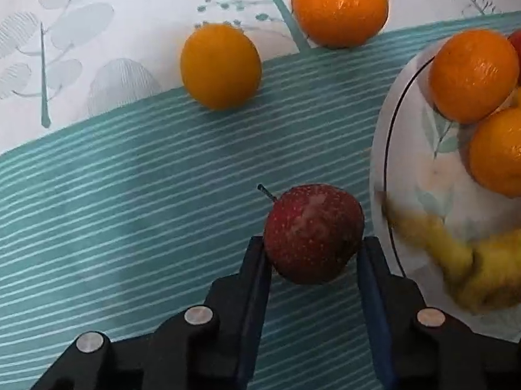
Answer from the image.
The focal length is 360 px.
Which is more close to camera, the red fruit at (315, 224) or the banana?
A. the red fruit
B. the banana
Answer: A.
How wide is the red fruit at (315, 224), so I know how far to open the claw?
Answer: 2.9 centimetres.
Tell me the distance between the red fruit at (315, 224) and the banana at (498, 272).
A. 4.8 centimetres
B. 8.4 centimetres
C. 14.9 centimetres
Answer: B.
